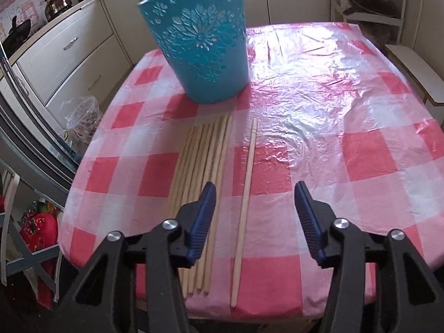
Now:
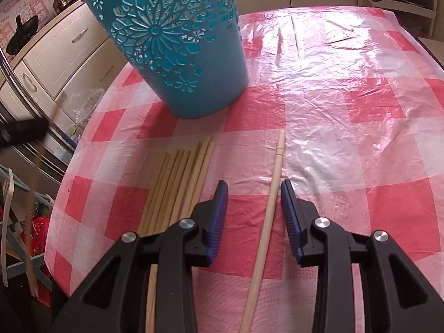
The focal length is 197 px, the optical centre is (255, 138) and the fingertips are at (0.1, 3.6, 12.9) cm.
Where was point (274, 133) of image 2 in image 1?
[273, 108]
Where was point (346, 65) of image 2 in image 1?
[319, 66]
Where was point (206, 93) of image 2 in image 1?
[223, 84]
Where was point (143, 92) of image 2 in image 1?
[160, 88]
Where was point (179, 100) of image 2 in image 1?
[203, 88]
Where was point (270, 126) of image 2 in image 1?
[269, 105]
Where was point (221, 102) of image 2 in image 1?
[232, 91]
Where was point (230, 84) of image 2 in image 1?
[240, 78]
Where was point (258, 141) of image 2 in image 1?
[263, 114]
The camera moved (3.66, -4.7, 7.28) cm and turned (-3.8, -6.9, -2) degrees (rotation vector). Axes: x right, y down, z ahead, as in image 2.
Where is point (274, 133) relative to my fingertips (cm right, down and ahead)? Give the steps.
Match in image 1: (273, 108)
Lens distortion: small
Corrected for the turn = (273, 108) rotated by (3.8, 6.9, 2) degrees = (299, 95)
Parallax in y = 95 - 133 = -38 px
Pixels from centre = 95 - 138 = -43 px
Depth = (focal length × move down - pixels from centre × move ahead) / parallax = (197 × (-4.7) - (-43) × 7.28) / (-38) = (-925.9 - (-313.04)) / (-38) = -612.86 / (-38) = 16.1 cm
Right of the camera = (x - centre x) × depth / focal length = (274 - 255) × 16.1 / 197 = 1.6 cm
Down from the camera = (y - centre y) × depth / focal length = (133 - 138) × 16.1 / 197 = -0.4 cm
From the fingertips = (right, down, depth) - fingertips = (1.6, -0.4, 16.1) - (0.1, 3.6, 12.9) = (1.5, -4.0, 3.2) cm
If I closed now, would that point be between the fingertips? no
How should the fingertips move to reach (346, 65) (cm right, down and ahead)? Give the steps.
Match in image 1: (319, 66)
Lens distortion: significant, but it mostly cancels in the depth
Corrected for the turn = (319, 66) rotated by (3.8, 6.9, 2) degrees = (352, 50)
Parallax in y = 50 - 65 = -15 px
Pixels from centre = 50 - 138 = -88 px
Depth = (focal length × move down - pixels from centre × move ahead) / parallax = (197 × (-4.7) - (-88) × 7.28) / (-15) = (-925.9 - (-640.64)) / (-15) = -285.26 / (-15) = 19.0 cm
Right of the camera ≈ 10.2 cm
Down from the camera ≈ -8.1 cm
From the fingertips = (right, down, depth) - fingertips = (10.2, -8.1, 19.0) - (0.1, 3.6, 12.9) = (10.1, -11.7, 6.1) cm
If I closed now, would that point be between the fingertips? no
